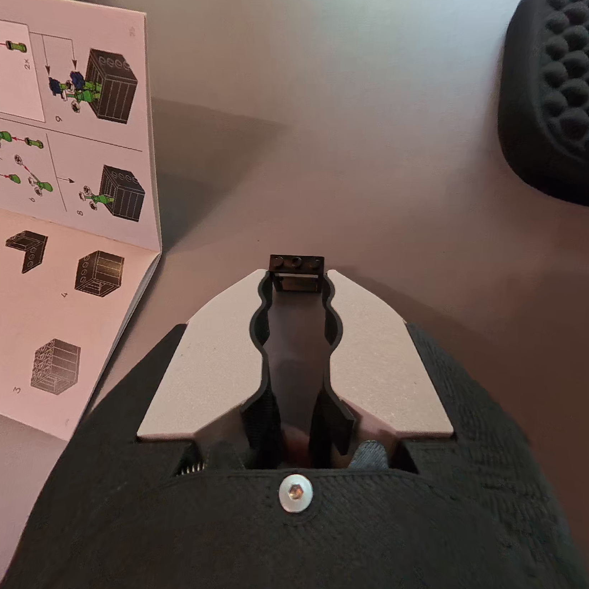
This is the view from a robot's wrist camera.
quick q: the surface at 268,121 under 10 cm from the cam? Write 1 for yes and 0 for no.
0

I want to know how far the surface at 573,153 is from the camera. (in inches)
5.8 in

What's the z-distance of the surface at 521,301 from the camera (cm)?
14.4 cm

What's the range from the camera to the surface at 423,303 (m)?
0.147 m

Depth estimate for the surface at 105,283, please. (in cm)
16.0 cm

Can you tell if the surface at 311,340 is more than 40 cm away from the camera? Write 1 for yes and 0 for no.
0

